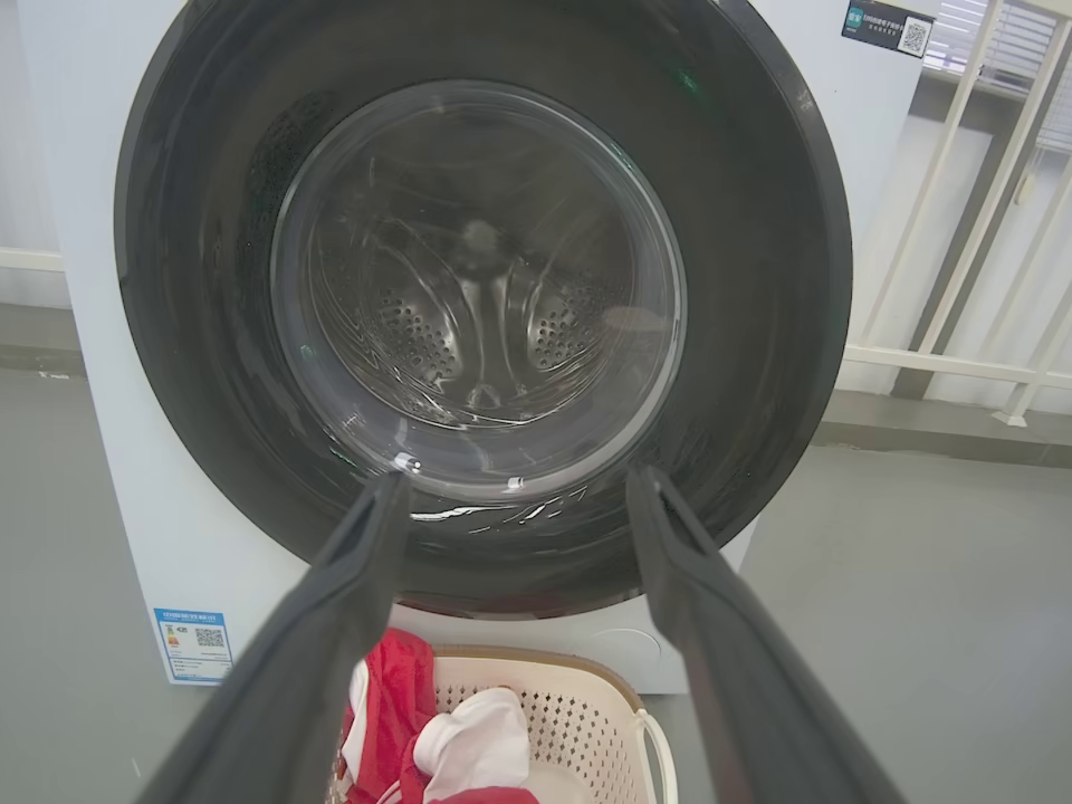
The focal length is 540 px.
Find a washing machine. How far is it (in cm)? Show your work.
Position in the image: (459, 232)
Edges: (83, 346), (842, 346)
Size in pixels = 842 - 83 = 759 px
Physical size: about 54.7 cm
Depth = focal length * physical size / size in pixels = 540 * 54.7 / 759 = 38.9 cm
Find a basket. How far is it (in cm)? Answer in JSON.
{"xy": [593, 724], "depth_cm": 54.9}
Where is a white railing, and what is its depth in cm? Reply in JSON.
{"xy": [1034, 375], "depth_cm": 154.3}
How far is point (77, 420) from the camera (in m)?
1.059
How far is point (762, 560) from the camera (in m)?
0.956
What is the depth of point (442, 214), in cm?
41.1
